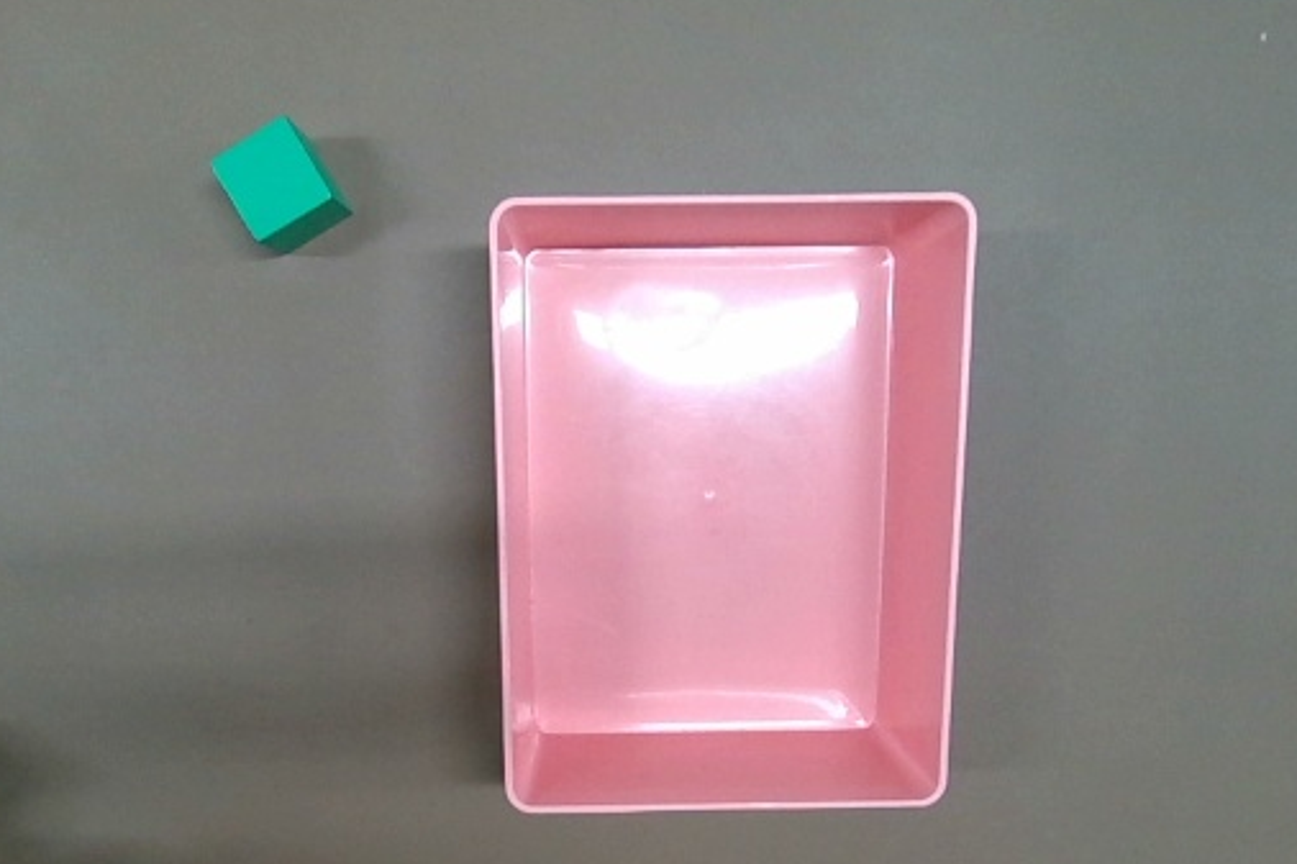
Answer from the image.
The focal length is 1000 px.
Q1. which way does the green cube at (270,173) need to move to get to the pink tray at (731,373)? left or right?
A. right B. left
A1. A

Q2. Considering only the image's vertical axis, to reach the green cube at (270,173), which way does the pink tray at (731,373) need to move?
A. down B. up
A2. B

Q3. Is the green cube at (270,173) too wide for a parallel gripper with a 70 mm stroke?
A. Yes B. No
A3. B

